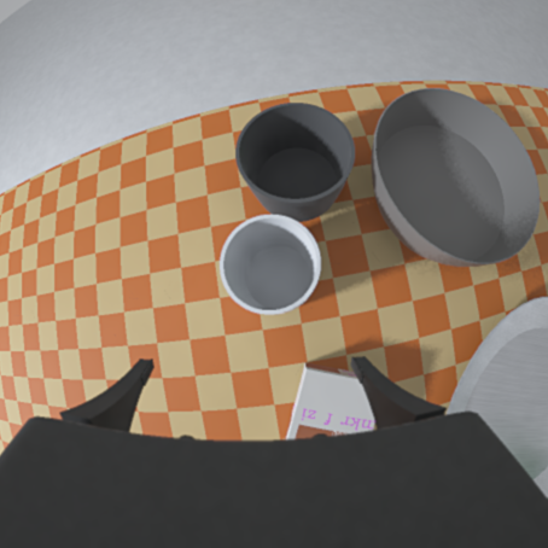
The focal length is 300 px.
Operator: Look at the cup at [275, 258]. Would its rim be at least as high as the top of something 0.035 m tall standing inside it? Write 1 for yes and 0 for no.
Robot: 1
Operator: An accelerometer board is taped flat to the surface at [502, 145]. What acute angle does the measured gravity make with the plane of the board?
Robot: 9 degrees
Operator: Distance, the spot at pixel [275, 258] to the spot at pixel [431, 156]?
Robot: 0.161 m
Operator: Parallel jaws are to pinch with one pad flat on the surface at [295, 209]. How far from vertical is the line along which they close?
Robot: 85 degrees
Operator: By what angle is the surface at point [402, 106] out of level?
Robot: 83 degrees
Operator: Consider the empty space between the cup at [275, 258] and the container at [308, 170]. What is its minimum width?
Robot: 0.010 m
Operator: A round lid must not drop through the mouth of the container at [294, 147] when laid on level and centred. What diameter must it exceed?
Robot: 0.074 m
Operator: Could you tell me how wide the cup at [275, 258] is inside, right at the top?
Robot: 0.053 m
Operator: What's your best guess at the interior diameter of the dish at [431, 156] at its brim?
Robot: 0.141 m
